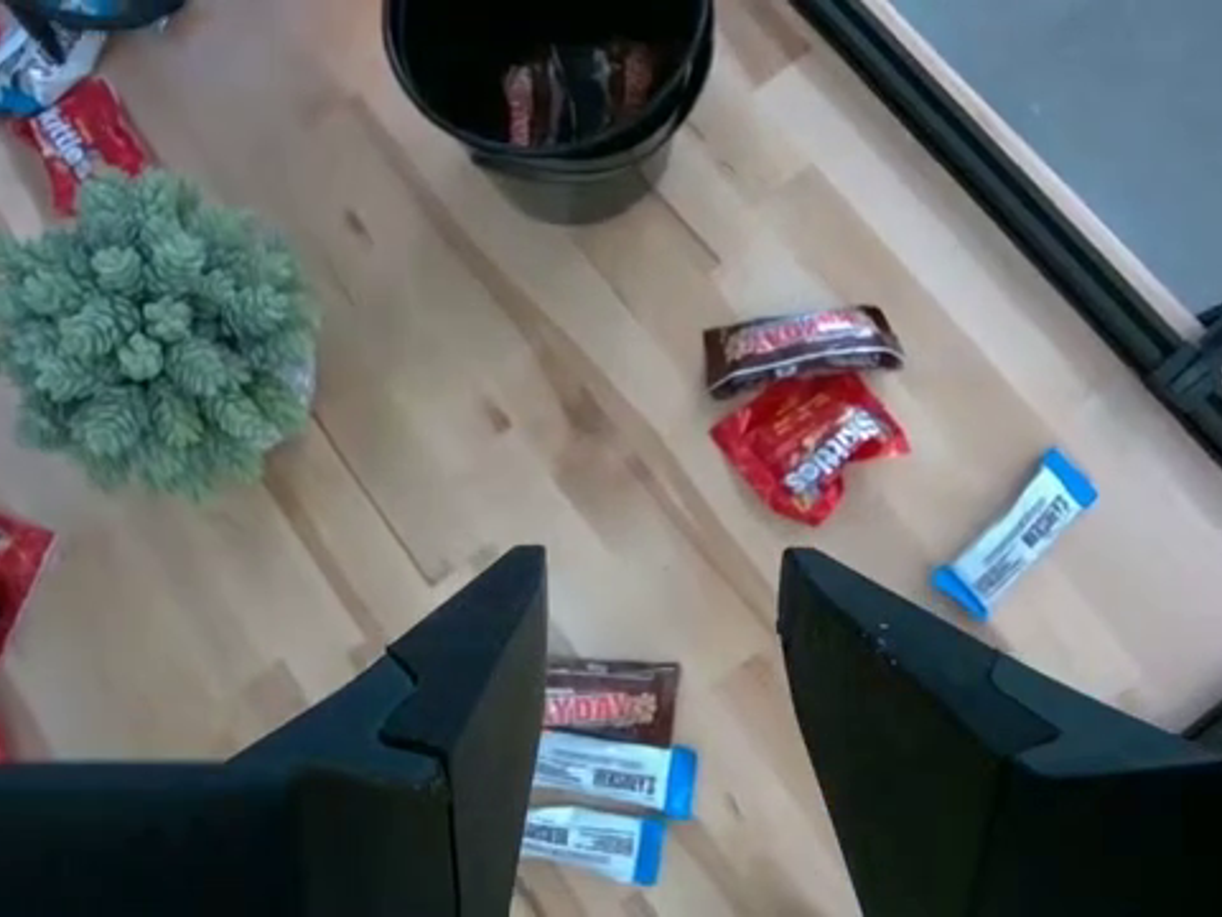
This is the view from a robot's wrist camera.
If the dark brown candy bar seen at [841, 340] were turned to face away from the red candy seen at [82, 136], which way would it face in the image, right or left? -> right
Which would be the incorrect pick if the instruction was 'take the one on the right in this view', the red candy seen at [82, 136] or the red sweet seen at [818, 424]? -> the red candy
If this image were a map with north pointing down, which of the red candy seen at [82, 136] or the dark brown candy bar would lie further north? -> the dark brown candy bar
